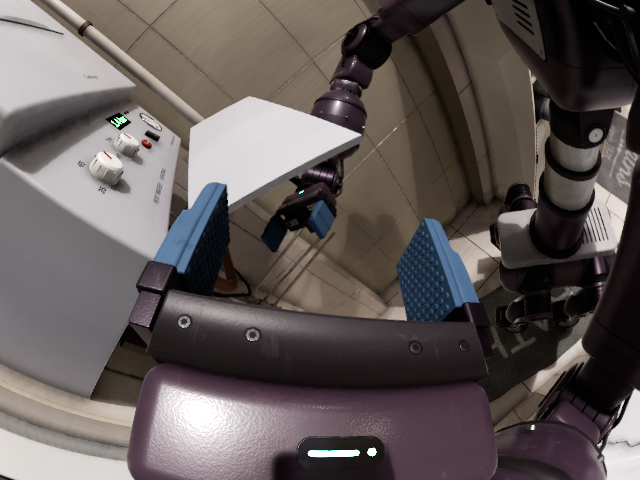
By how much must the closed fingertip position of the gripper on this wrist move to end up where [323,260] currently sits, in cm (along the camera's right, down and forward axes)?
(1.2, 8.5, 89.3)

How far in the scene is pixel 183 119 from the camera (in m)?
0.609

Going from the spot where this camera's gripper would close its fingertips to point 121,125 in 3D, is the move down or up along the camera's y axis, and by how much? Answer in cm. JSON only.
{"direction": "up", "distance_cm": 15.3}

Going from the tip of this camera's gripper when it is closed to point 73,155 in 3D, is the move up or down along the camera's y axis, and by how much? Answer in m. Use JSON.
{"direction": "up", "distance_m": 0.066}

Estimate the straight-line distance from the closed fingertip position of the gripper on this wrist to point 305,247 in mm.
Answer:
818

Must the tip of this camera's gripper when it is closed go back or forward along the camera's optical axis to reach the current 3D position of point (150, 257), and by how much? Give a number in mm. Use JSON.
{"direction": "forward", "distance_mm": 31}

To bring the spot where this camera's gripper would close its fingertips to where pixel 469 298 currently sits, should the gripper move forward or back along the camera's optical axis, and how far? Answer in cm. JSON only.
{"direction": "back", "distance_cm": 4.2}

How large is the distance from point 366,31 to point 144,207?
0.549 m

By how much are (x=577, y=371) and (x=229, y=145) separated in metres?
0.473

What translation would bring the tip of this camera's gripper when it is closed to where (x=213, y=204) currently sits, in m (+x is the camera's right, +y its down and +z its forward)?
(-0.045, -0.009, -0.031)

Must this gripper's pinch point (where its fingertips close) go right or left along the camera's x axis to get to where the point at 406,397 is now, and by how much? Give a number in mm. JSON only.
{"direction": "right", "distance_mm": 20}

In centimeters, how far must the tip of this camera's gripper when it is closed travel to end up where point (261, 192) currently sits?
7.1

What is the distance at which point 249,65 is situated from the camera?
23.75 inches

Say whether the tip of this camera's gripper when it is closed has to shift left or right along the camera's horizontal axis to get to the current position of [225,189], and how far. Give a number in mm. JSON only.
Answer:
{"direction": "left", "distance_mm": 44}

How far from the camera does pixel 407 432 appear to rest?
0.154 ft

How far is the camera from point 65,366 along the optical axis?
0.538ft

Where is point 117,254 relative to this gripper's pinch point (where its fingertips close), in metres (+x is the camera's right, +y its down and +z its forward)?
(-0.144, 0.016, 0.016)

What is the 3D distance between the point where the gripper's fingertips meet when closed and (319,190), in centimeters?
32.4

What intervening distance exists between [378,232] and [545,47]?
1.070m

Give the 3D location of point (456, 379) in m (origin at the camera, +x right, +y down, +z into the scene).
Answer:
(0.038, 0.038, 0.059)
